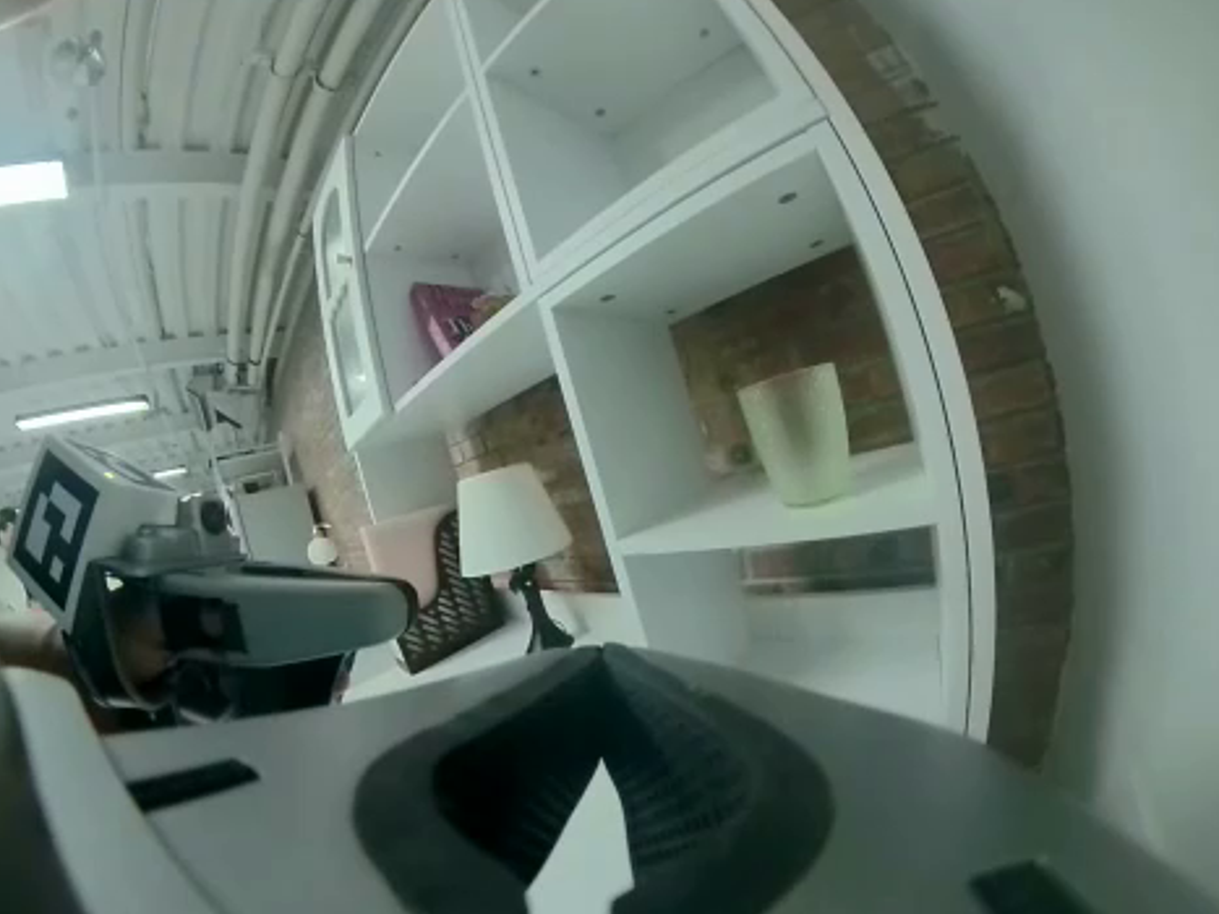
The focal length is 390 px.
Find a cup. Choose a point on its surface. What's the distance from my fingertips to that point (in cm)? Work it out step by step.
Where the fingertips would meet: at (581, 640), depth ≈ 10.7 cm
Cup: at (797, 437), depth ≈ 26.4 cm
Ahead = object depth − fingertip depth = 26.4 − 10.7 = 15.7 cm
Right of the fingertips ≈ 14.3 cm
Down from the fingertips ≈ -6.5 cm
Distance = √(ahead² + right² + down²) = √(15.7² + 14.3² + (-6.5)²) = 22.2 cm
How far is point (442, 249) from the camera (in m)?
0.707
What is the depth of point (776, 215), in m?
0.278
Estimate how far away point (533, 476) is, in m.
0.710
